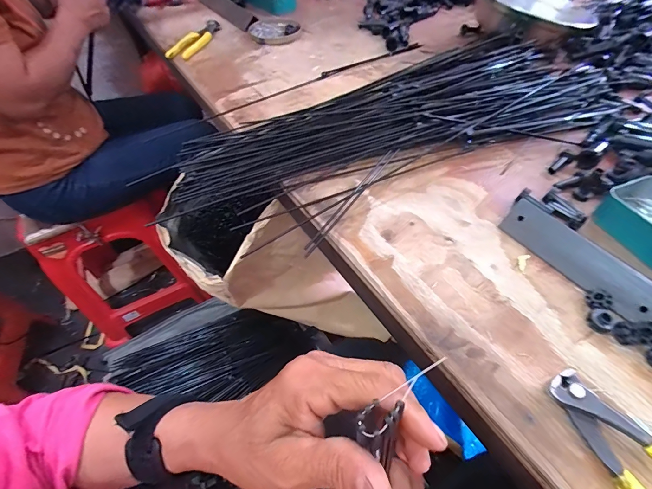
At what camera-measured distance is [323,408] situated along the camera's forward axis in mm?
169

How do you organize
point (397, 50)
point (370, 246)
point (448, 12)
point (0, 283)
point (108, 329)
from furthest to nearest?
point (0, 283)
point (108, 329)
point (448, 12)
point (397, 50)
point (370, 246)

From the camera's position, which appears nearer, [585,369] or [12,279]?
[585,369]

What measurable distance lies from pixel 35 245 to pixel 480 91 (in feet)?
3.250

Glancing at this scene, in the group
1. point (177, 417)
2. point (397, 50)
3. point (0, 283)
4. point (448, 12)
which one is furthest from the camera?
point (0, 283)

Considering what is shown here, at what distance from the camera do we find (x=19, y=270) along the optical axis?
1.362m

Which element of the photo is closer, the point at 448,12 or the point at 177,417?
the point at 177,417

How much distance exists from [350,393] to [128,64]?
57.87 inches

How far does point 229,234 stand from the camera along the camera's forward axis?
2.748 feet

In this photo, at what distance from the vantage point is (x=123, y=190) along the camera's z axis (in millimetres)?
779

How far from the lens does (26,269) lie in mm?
1367

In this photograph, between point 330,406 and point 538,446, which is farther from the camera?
point 538,446

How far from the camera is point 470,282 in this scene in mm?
314

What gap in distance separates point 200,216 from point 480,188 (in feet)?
2.215

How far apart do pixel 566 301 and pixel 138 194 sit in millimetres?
865

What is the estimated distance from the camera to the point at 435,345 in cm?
27.3

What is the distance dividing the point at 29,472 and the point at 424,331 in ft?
1.024

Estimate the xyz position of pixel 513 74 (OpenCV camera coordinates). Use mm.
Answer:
(278, -252, 489)

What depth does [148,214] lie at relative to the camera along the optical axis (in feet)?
2.892

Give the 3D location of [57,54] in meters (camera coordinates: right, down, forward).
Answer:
(-0.478, -0.338, 0.607)

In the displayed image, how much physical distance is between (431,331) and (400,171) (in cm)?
21.0

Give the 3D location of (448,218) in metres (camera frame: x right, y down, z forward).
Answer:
(0.135, -0.028, 0.360)

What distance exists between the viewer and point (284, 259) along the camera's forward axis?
716 millimetres
